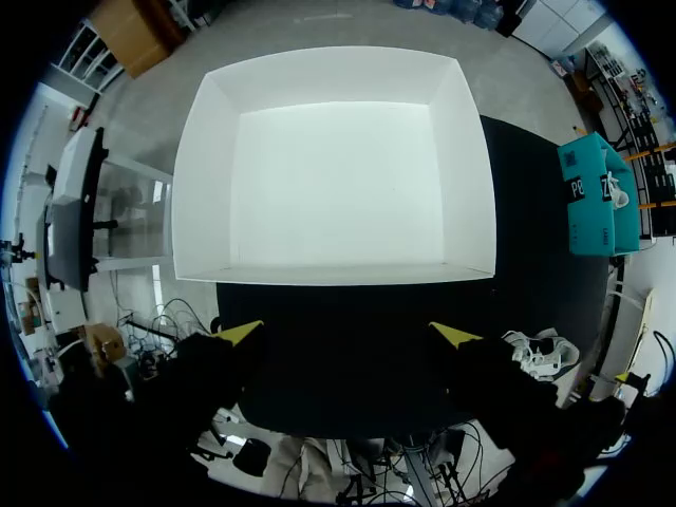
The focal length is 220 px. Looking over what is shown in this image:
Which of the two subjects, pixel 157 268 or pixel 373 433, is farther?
pixel 157 268

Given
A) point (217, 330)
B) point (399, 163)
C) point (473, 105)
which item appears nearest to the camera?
point (473, 105)

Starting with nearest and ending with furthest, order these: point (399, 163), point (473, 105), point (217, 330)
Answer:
point (473, 105) < point (399, 163) < point (217, 330)

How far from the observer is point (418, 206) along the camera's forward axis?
1.138 ft

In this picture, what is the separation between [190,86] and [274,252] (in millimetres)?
1939

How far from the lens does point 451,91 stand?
243mm

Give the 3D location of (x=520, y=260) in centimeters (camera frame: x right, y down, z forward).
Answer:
(36.1, 2.3, 34.7)

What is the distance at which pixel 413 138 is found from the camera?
0.343 m

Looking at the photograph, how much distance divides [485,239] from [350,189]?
217mm

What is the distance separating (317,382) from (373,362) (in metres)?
0.112

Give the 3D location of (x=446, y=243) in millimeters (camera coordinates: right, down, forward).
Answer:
(170, -9, 338)

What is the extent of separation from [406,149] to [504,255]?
273 mm

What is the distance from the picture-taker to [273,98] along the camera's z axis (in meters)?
0.323

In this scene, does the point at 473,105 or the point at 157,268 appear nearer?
the point at 473,105

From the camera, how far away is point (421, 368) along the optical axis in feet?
1.161

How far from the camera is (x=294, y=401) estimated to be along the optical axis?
36.1 centimetres

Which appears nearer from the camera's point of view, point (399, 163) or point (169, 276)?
point (399, 163)

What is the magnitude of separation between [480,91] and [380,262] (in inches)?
63.56

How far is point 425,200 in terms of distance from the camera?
346 mm

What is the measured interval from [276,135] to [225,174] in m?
0.113

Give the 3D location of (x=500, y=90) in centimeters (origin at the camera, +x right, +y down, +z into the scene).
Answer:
(120.6, -121.5, 104.1)

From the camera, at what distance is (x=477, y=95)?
3.438 feet

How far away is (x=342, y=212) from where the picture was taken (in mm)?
350
